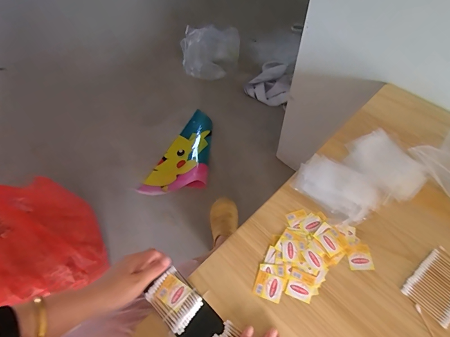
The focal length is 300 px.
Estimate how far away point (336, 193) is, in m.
0.556
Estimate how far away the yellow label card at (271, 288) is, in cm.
47.5
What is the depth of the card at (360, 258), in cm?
50.2
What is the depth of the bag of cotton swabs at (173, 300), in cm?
46.2
